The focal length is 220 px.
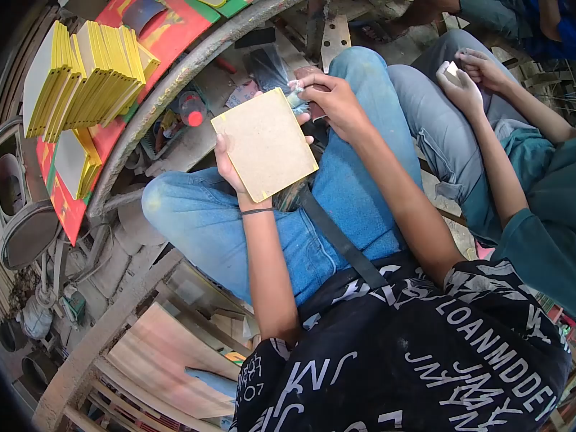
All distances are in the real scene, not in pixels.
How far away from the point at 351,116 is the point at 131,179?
3.130 feet

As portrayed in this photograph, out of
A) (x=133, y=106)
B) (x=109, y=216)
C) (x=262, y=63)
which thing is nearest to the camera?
(x=133, y=106)

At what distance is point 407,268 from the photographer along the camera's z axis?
0.295 meters

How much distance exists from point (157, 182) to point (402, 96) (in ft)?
1.662

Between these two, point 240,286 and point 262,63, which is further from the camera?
point 262,63

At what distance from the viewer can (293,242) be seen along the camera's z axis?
1.216 feet

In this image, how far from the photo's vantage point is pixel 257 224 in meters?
0.337

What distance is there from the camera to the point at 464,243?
0.967 m

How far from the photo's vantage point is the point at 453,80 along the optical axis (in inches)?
11.26

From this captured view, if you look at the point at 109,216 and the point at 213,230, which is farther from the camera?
the point at 109,216

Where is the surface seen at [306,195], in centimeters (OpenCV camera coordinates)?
(3.2, -3.4, 37.2)

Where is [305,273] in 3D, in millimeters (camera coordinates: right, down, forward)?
(29, 97, 364)

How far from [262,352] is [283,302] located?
8.7 cm

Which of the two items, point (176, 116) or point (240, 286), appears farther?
point (176, 116)

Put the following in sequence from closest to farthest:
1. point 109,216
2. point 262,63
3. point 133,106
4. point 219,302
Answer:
point 133,106
point 262,63
point 219,302
point 109,216

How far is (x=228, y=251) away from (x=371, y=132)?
0.285m

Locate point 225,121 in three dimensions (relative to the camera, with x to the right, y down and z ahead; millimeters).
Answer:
(-89, -130, 280)

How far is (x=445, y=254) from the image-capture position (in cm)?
24.5

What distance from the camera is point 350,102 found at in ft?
0.863

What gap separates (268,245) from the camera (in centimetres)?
33.9

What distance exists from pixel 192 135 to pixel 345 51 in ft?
1.609

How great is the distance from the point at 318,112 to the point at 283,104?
0.052 metres

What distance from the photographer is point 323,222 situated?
35.2 centimetres
